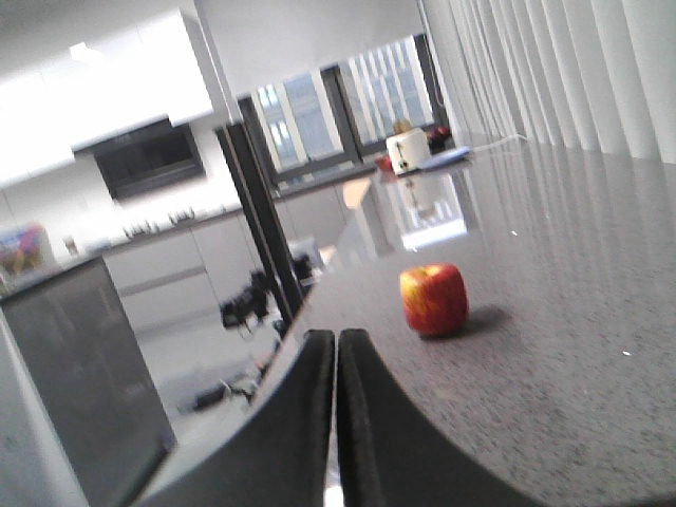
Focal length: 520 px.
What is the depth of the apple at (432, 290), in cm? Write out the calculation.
Actual size ≈ 6.9 cm
Edges: (427, 265), (441, 333)
Size in the image = √((441 - 427)² + (333 - 265)²) = 69 px
Depth = focal length × actual size / size in the image = 520 × 6.9 / 69 = 52.0 cm
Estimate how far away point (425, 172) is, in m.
2.081
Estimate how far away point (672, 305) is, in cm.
43.9
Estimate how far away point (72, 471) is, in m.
1.806
